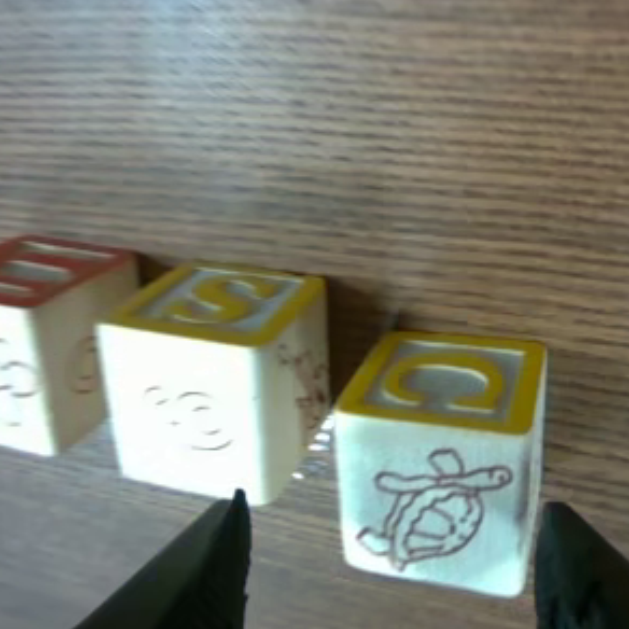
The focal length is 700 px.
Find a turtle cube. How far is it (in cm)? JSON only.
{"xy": [442, 462], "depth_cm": 10.2}
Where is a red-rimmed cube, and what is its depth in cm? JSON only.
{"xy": [14, 343], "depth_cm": 11.8}
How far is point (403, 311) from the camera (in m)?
0.13
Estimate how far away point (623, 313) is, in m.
0.12
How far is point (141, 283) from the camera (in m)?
0.14
